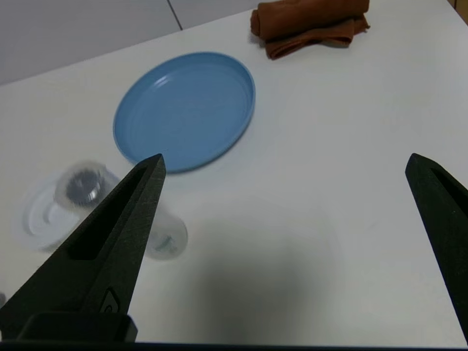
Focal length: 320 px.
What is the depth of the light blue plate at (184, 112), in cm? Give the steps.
Physical span ≈ 20.0 cm
Edge pixels: (120, 150), (251, 75)
Span in the image = √((251 − 120)² + (150 − 75)²) = 151 px
Depth = focal length × physical span / span in the image = 320 × 20.0 / 151 = 42.4 cm
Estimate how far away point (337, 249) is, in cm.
31.4
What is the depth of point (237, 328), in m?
0.299
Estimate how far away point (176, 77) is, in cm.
47.6
